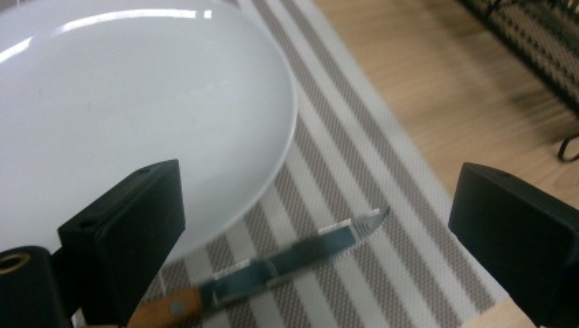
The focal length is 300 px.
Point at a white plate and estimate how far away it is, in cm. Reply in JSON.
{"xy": [123, 116], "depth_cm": 17.7}
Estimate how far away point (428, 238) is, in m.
0.161
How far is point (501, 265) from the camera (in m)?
0.075
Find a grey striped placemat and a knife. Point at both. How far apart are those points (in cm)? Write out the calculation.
Grey striped placemat: pixel (355, 164), depth ≈ 17.9 cm
Knife: pixel (287, 263), depth ≈ 14.5 cm
Difference in the image plane ≈ 6.3 cm
Depth difference = 17.9 - 14.5 = 3.4 cm
Straight-line distance = √(difference in the image plane² + depth difference²) = √(6.3² + 3.4²) = 7.2 cm
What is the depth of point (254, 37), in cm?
19.8
